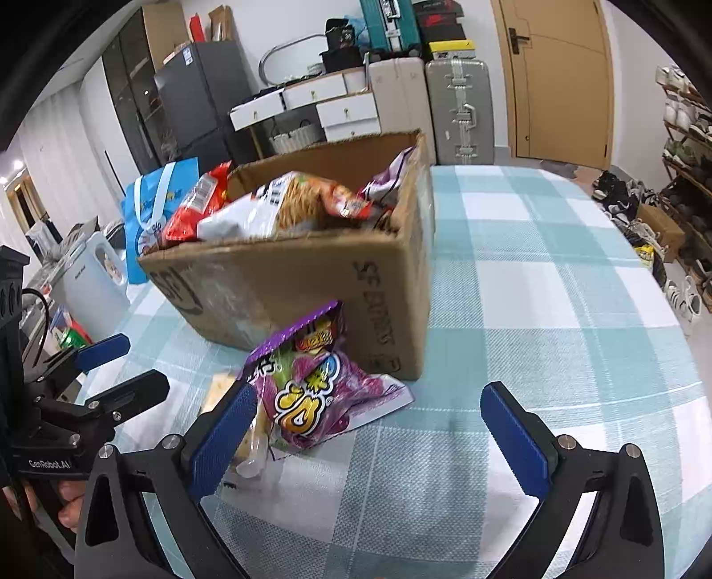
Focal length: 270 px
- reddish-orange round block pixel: reddish-orange round block not visible
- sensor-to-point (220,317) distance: 18.5 cm
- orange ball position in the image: not visible
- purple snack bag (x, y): (312,386)
